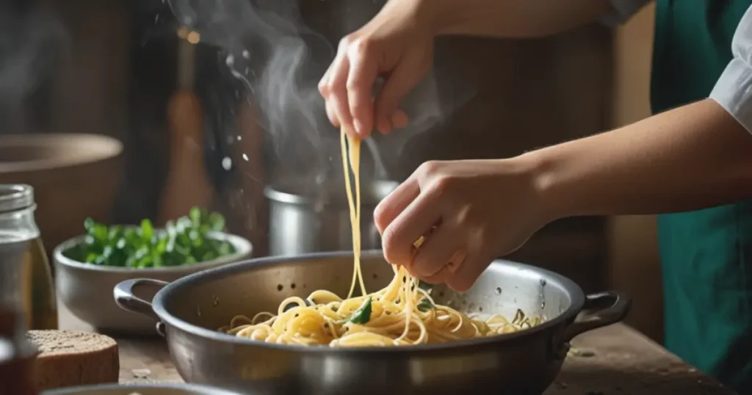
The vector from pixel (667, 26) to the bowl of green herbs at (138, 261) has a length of 54 centimeters.
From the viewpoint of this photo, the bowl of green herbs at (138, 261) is 138 centimeters away.
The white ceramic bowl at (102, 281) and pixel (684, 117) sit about 52 centimeters from each other.
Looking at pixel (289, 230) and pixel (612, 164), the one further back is pixel (289, 230).
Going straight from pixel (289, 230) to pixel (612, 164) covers 51 centimeters.
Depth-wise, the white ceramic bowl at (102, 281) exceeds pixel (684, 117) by 20 centimeters.
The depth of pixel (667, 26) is 142 centimeters.
